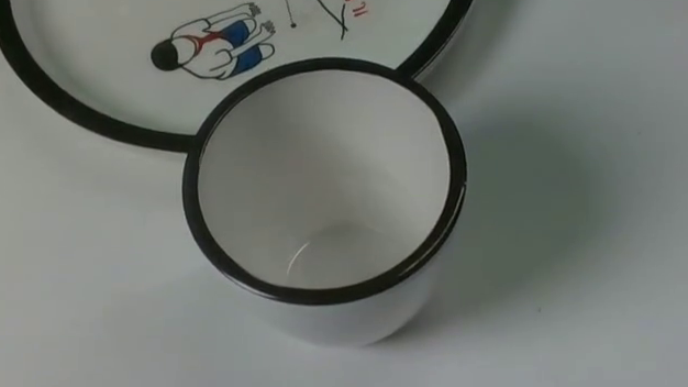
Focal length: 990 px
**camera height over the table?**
0.304 m

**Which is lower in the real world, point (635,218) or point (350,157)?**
point (635,218)

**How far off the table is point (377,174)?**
0.036 m

